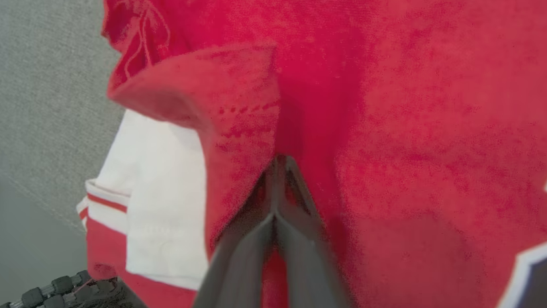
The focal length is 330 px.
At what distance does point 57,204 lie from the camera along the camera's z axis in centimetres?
17.2

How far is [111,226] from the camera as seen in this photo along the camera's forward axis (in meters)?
0.14

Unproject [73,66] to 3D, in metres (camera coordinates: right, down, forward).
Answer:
(-0.108, -0.047, 0.168)

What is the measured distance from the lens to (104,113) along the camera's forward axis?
159 mm

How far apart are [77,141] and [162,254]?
0.270 ft

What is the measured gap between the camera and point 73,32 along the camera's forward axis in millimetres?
169

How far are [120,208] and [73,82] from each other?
0.256 ft

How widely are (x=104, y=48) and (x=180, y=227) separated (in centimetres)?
10.3

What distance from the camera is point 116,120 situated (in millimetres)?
156

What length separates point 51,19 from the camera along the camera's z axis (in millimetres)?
176

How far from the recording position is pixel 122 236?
0.466 ft

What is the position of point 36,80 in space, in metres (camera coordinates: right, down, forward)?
(-0.136, -0.042, 0.178)

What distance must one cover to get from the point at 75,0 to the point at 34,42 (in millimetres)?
37

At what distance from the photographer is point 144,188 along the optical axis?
0.13m

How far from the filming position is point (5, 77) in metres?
0.19

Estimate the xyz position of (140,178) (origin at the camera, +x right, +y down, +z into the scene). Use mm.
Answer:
(-56, 10, 136)

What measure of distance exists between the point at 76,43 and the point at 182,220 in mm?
119
